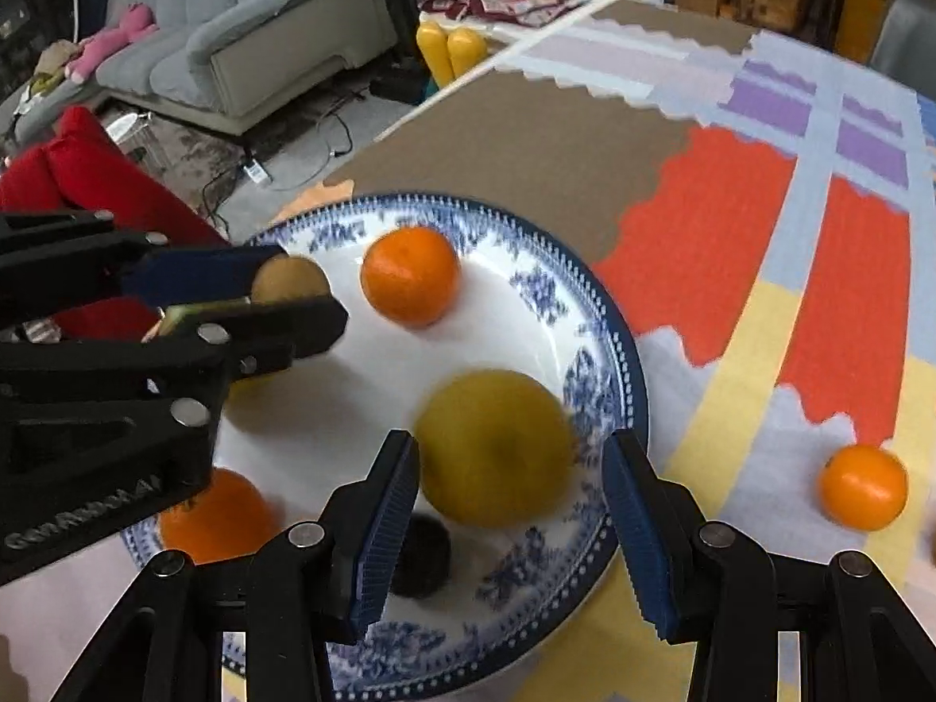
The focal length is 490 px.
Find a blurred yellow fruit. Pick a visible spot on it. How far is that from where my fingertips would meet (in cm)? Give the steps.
Where the fingertips would meet: pixel (514, 446), depth: about 12.9 cm
Blurred yellow fruit: pixel (496, 447), depth: about 12.3 cm
Forward = object depth - fingertip depth = 12.3 - 12.9 = -0.6 cm
Right of the fingertips: about -0.5 cm
Down from the fingertips: about -0.1 cm
Straight-line distance = sqrt(forward^2 + right^2 + down^2) = sqrt((-0.6)^2 + (-0.5)^2 + (-0.1)^2) = 0.8 cm
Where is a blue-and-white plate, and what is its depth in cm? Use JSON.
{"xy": [607, 352], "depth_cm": 17.5}
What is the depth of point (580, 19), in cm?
41.8
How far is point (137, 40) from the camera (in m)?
2.177
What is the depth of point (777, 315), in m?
0.193
